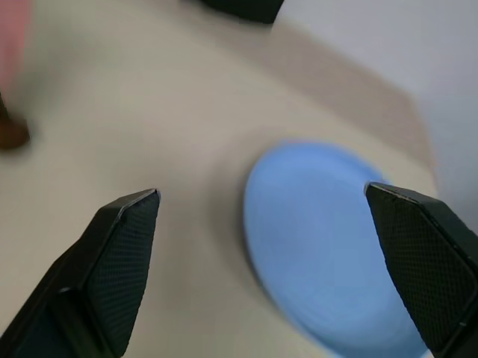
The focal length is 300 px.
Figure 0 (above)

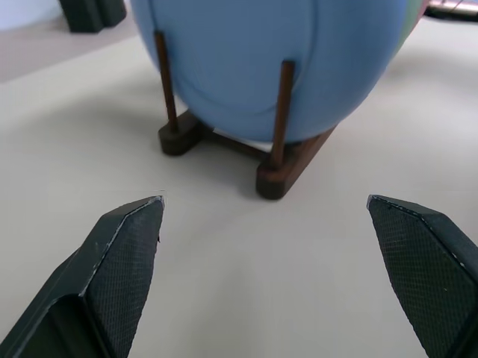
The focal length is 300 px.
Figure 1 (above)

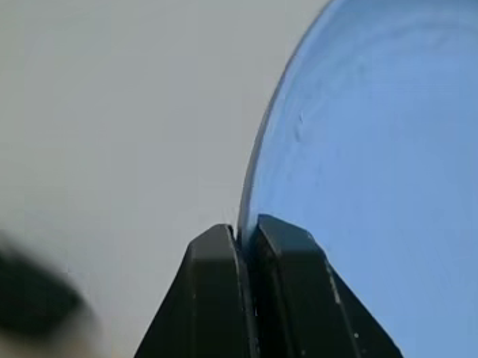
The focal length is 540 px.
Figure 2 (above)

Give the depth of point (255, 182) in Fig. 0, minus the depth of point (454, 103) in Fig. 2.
97 millimeters
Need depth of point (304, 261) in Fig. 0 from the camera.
Approximately 236 millimeters
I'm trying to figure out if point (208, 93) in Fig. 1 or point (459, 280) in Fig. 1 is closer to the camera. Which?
Point (459, 280) in Fig. 1
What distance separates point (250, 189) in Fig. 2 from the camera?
Approximately 106 millimeters
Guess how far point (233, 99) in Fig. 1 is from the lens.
Approximately 204 millimeters
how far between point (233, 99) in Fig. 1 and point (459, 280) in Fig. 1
Approximately 171 millimeters
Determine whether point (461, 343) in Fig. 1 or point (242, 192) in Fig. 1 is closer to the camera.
Point (461, 343) in Fig. 1
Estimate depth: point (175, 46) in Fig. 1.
Approximately 197 millimeters
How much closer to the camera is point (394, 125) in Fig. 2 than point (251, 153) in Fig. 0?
155 millimeters
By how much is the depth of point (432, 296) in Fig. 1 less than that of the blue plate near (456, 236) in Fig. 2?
77 millimeters
